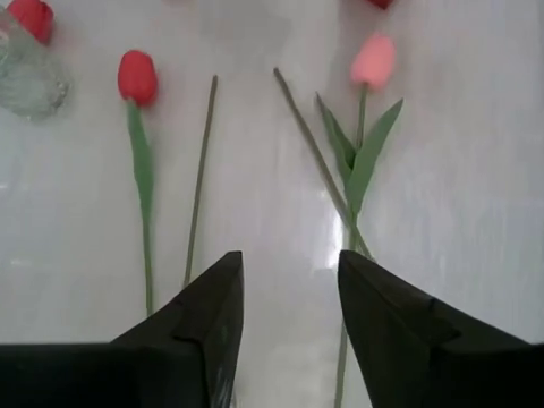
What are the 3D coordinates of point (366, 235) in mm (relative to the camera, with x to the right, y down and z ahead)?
(80, 26, 313)

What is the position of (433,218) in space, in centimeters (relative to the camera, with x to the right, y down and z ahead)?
(13.7, 1.2, 31.7)

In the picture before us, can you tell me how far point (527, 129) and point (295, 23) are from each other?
228 millimetres

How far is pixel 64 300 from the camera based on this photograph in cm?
30.2

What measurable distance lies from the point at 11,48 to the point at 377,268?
297mm

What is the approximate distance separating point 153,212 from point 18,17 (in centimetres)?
20.4

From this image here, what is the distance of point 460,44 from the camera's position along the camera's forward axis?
33.9 cm

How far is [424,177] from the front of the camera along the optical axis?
0.322 m

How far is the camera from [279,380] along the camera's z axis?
0.962 ft

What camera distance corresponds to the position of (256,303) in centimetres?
30.3

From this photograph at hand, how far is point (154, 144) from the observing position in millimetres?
325

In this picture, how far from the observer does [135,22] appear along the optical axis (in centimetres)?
34.3

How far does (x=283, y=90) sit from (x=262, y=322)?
20.4cm

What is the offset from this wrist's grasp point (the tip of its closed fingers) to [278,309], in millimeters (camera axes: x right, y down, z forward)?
(-1, 68, 193)

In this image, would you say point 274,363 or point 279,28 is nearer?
point 274,363

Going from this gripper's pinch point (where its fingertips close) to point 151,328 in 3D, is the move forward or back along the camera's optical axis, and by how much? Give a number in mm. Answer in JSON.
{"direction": "back", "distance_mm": 48}

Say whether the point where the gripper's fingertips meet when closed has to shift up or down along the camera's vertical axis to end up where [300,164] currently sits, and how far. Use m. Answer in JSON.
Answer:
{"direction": "up", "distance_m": 0.054}

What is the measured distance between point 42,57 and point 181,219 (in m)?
0.173

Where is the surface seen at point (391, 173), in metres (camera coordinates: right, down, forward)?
(0.103, -0.026, 0.322)

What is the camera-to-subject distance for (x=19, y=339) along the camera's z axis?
297 millimetres

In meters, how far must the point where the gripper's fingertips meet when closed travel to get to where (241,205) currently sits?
0.211

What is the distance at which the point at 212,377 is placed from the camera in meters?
0.065

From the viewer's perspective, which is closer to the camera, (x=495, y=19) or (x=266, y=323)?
(x=266, y=323)

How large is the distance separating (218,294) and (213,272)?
0.039 ft
